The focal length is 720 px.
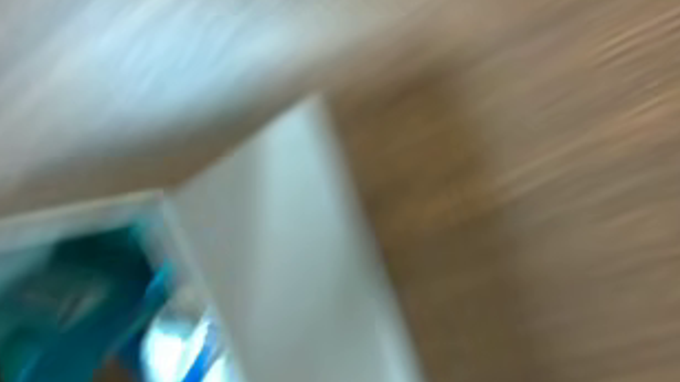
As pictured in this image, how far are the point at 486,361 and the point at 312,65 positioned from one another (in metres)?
0.141

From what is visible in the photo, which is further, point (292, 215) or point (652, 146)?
point (292, 215)

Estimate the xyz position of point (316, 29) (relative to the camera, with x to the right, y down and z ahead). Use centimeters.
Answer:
(-0.9, -6.2, 27.3)

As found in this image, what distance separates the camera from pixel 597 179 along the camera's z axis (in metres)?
0.253

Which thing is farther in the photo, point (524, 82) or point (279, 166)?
point (279, 166)

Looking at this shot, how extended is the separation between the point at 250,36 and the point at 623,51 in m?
0.142

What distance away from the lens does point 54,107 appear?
1.127 ft

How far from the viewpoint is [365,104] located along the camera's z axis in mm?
278

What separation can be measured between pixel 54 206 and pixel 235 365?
0.186 meters

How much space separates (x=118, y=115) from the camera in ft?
1.082

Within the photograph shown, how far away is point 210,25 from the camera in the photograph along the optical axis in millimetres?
292

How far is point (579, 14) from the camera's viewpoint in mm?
233

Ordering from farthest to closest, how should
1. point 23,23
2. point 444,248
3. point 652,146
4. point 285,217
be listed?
point 23,23 > point 444,248 > point 285,217 > point 652,146

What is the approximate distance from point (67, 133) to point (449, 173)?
0.188 m

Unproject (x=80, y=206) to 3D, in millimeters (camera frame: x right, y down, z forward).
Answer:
(-127, 7, 358)

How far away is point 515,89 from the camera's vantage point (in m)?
0.252

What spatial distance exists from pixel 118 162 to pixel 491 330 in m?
0.185

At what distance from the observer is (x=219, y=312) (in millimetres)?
228

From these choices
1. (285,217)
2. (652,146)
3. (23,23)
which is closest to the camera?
(652,146)

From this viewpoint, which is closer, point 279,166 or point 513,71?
point 513,71

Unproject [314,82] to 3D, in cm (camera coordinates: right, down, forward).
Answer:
(-1.0, -4.3, 28.3)

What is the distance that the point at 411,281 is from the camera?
30.1cm

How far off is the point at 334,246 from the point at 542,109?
0.097 m
